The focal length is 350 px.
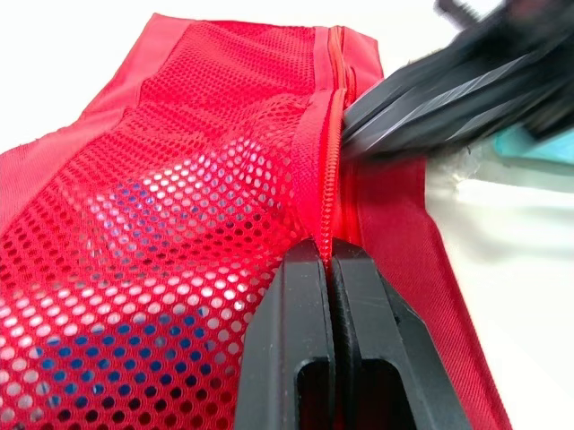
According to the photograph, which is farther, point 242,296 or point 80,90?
point 80,90

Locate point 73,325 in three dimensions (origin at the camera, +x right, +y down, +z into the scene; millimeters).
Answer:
(-54, 28, 88)

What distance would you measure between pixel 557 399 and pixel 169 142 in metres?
0.163

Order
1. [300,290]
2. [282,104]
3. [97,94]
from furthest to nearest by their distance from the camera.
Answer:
[97,94], [282,104], [300,290]

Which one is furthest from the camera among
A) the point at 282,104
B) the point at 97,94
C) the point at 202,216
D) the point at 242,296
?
the point at 97,94

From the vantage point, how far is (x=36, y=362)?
0.269 feet

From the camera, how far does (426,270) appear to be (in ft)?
0.437

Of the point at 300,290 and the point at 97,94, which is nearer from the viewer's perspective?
the point at 300,290

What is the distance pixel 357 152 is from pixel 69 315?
9.3 centimetres

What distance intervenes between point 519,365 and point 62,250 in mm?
147

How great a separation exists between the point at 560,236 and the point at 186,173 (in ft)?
0.531

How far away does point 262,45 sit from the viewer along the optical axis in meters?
0.214

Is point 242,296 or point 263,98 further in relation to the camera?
point 263,98

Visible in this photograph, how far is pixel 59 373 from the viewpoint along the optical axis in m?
0.082

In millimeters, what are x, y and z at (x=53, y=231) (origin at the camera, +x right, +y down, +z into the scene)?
(-75, 5, 112)

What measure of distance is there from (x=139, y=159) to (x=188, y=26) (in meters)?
0.134

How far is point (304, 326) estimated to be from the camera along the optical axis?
0.061 metres

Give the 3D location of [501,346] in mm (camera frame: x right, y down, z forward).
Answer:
(70, 43, 114)

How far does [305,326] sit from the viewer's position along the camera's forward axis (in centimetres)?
6.1

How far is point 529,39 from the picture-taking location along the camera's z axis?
0.327 ft

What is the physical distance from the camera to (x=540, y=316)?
125 millimetres

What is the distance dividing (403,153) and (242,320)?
0.237 feet

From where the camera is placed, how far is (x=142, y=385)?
8.1 centimetres
